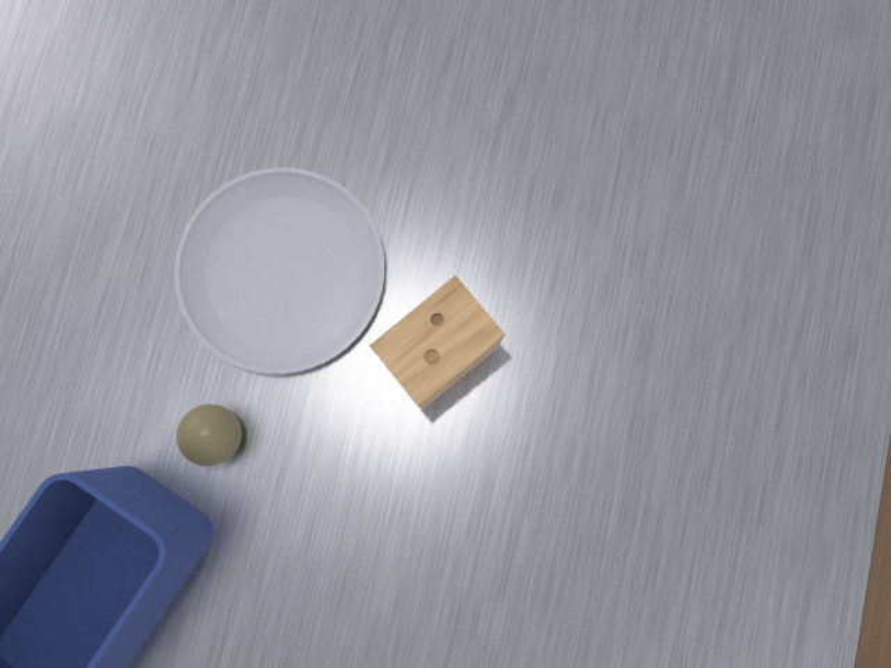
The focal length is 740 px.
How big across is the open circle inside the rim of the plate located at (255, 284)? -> 13 centimeters
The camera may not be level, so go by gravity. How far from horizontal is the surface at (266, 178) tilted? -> 42 deg
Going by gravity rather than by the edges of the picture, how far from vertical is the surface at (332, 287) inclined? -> 90 deg
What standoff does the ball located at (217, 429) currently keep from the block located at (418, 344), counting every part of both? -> 9 centimeters
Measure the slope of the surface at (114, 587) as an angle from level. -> 0 deg
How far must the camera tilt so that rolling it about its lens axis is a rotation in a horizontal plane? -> 7 deg
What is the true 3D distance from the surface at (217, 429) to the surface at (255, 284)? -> 10 centimeters
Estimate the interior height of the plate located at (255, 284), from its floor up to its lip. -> 1 centimeter
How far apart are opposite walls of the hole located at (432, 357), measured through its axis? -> 1 centimeter
